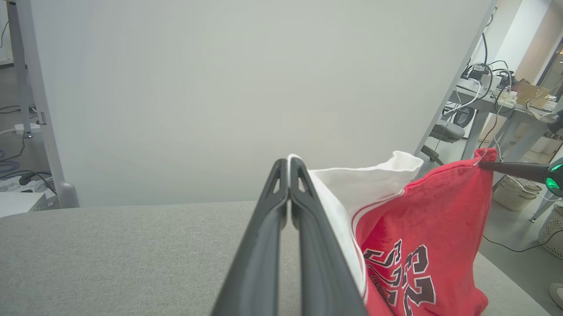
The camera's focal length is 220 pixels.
Q1. what depth is the spot at (190,151) at
I need it in inches. Round it. Leave out the unit.
A1. 25

Q2. camera to the spot at (315,161) longer than camera to the spot at (187,293)?
A2. yes

Q3. Not the pixel distance, the real one: how far is the spot at (425,59) from the spot at (222,195) in inches? Round it. Leave out the unit.
A3. 32

